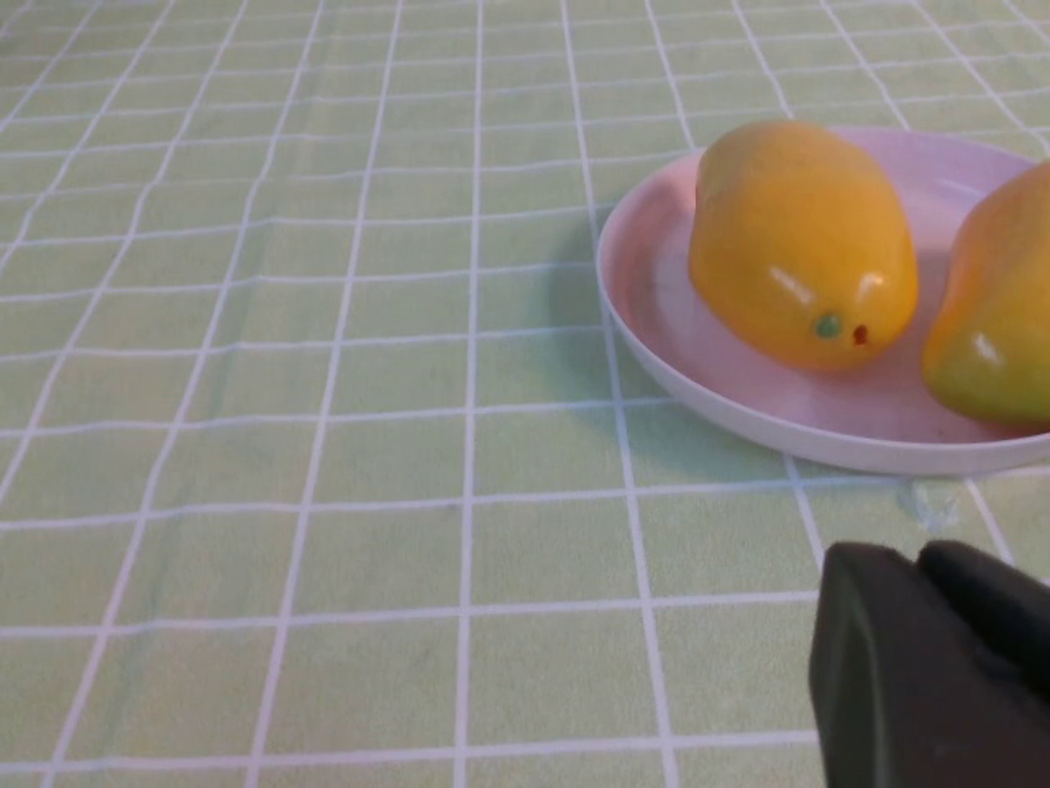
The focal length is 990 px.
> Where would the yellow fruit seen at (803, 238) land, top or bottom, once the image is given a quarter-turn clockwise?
Bottom
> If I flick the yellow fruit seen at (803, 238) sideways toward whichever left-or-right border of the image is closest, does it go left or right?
Right
